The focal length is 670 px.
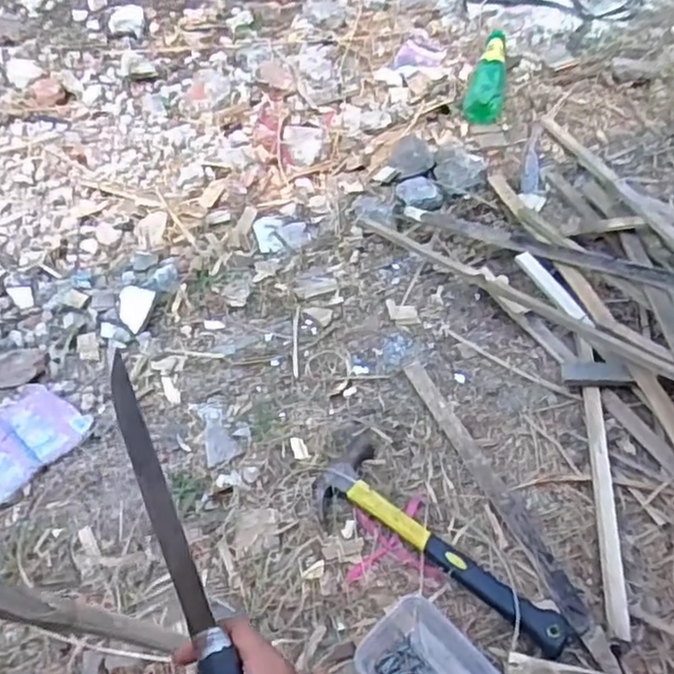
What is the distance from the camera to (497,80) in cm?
103.4

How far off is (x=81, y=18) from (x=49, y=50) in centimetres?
10.4

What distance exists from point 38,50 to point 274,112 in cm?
45.8

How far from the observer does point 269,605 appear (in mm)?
606

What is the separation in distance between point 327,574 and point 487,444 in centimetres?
21.6

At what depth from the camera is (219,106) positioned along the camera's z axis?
42.68 inches

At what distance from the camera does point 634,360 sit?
70.3cm

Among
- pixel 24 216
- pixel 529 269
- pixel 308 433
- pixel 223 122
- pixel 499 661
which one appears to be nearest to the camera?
pixel 499 661

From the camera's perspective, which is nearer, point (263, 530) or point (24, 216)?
point (263, 530)

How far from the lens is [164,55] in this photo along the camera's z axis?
115.1 cm

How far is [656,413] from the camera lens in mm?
690

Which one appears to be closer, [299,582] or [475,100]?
[299,582]

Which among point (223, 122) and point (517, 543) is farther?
point (223, 122)

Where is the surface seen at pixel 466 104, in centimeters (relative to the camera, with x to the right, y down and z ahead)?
(20.3, -36.4, 104.8)

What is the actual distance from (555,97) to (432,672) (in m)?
0.883

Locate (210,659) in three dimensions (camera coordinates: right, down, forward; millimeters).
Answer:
(-71, 181, 376)

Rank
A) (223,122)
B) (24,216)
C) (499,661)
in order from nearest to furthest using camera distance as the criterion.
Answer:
(499,661)
(24,216)
(223,122)

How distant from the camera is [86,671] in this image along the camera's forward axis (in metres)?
0.590

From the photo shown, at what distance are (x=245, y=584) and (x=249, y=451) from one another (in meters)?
0.150

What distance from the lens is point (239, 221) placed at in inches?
37.25

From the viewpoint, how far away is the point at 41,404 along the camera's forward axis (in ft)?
2.579

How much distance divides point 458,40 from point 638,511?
86.9 cm

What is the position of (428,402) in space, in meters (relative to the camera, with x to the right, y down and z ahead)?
(0.100, 0.071, 0.729)
